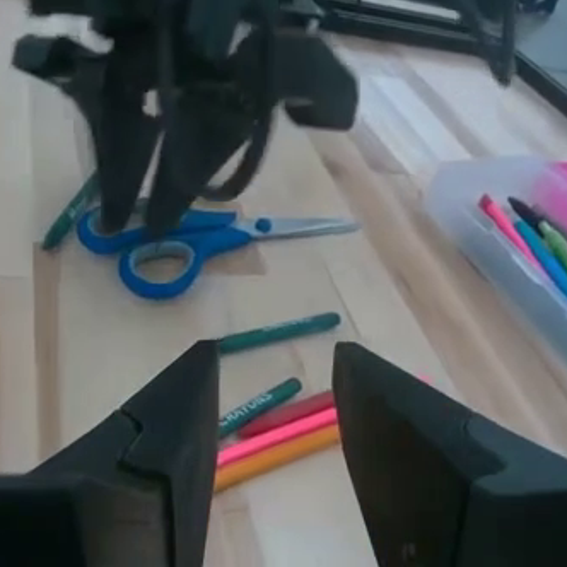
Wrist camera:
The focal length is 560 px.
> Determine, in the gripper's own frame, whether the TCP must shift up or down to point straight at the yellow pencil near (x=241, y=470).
Down.
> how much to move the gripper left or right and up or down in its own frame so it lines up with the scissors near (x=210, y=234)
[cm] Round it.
Left by 2 centimeters and down by 4 centimeters.
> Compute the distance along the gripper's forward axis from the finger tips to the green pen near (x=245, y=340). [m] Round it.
0.16 meters.
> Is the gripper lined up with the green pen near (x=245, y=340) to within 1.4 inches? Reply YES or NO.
NO.
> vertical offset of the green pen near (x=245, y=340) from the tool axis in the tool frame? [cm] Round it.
Down by 8 centimeters.
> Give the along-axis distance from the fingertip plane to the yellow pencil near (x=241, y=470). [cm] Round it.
9 centimeters.
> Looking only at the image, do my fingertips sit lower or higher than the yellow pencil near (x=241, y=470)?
Higher.
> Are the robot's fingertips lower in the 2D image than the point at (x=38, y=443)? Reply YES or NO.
NO.
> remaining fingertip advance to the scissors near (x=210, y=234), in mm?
223 millimeters.
